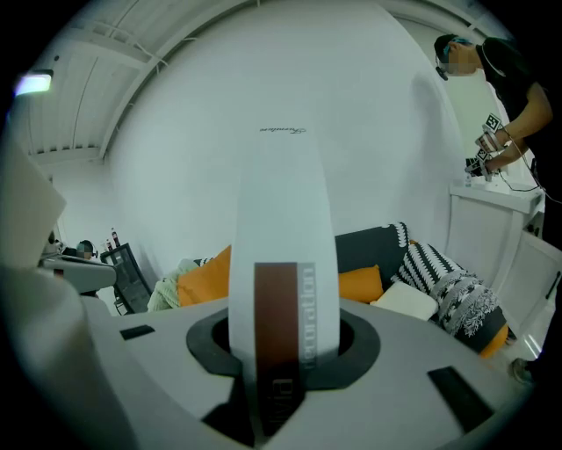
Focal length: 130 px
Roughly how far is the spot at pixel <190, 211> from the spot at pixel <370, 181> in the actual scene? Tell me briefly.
1.179 metres or so.

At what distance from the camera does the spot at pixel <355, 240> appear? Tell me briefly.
About 0.646 metres from the camera.

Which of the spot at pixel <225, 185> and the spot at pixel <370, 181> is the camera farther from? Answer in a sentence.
That's the spot at pixel <225, 185>.

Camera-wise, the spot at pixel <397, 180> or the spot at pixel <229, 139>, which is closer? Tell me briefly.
Going with the spot at pixel <397, 180>.

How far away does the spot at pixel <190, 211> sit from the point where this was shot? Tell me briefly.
0.860 metres.

